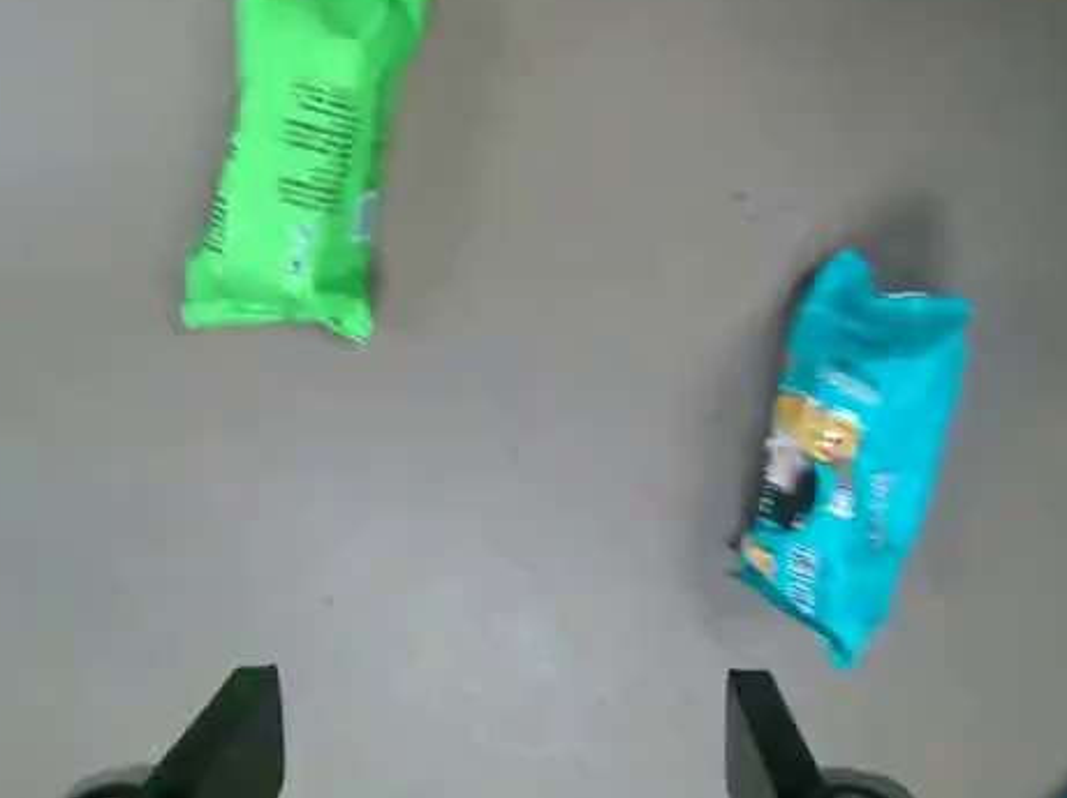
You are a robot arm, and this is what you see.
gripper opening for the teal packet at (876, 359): 5.3 cm
